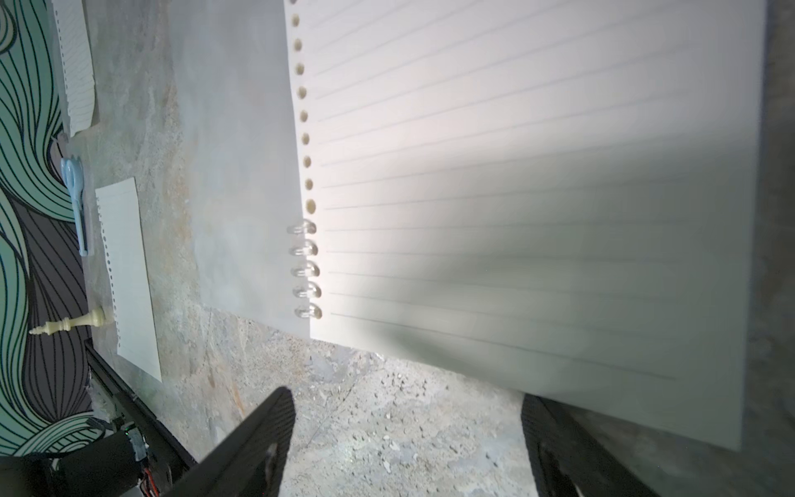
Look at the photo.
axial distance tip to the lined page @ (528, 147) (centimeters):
3.2
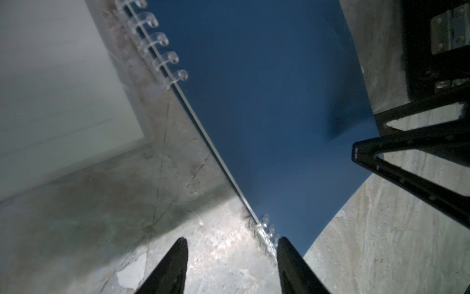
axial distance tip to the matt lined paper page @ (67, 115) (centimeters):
2.1
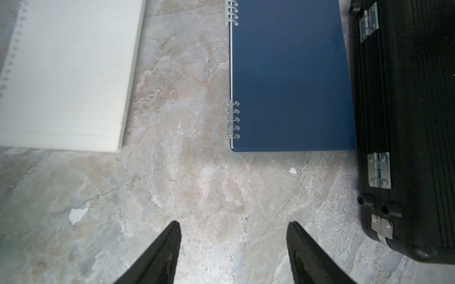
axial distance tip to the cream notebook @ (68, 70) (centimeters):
15.2
